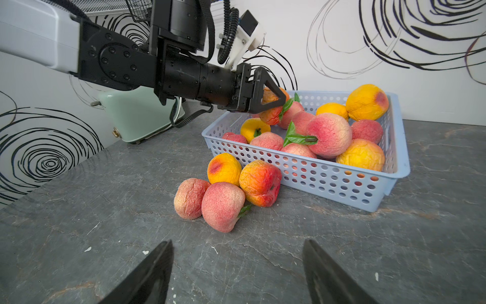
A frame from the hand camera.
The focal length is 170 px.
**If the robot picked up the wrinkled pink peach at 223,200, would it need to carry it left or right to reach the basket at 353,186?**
right

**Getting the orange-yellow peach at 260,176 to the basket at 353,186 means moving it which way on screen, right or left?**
right

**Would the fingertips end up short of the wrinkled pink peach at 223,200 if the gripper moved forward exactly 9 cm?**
yes

